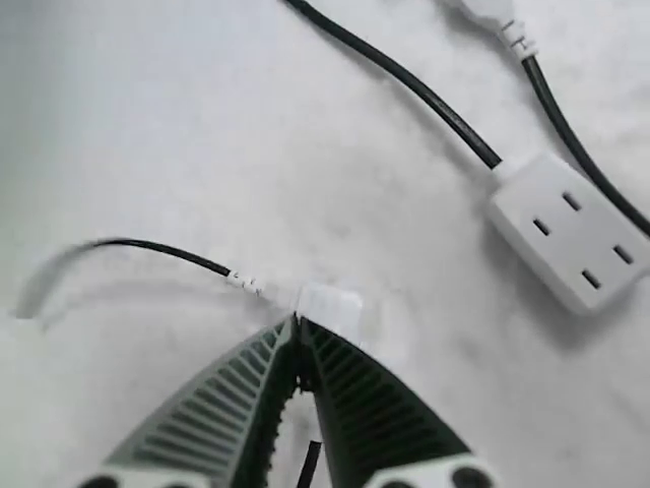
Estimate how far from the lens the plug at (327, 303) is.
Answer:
Around 161 millimeters.
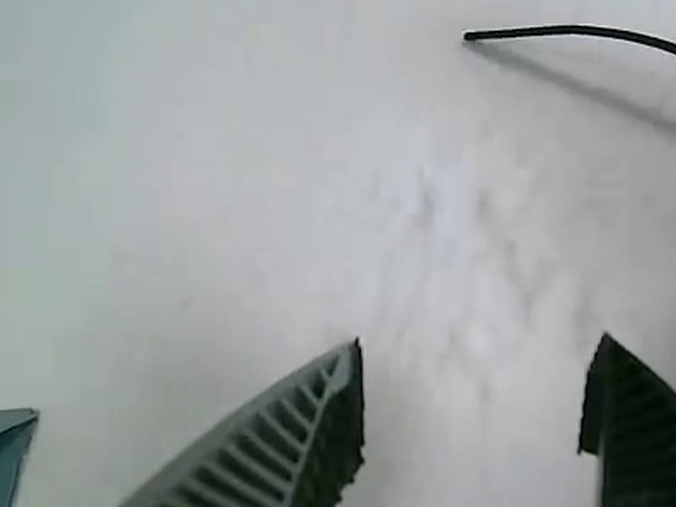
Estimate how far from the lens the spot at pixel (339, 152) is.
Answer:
Around 258 millimeters.
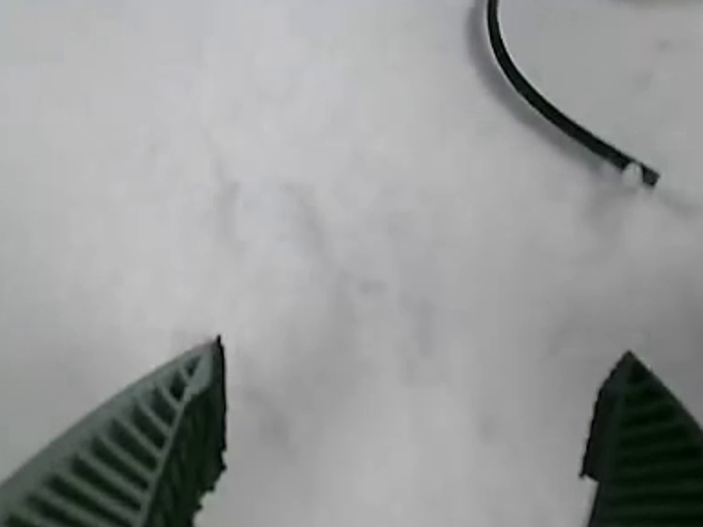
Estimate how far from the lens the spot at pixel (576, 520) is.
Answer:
Around 173 millimeters.
